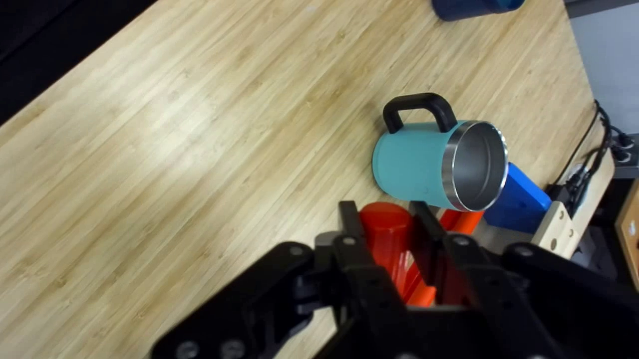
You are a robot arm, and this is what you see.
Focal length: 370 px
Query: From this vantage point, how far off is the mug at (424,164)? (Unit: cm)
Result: 37.9 cm.
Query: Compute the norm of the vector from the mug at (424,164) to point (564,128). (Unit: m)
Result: 0.450 m.
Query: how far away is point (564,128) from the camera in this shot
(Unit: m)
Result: 0.667 m.
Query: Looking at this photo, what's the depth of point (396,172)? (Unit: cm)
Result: 41.1 cm.
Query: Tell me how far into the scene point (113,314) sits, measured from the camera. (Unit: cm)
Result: 30.8 cm.
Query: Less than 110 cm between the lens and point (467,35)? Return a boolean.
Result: True
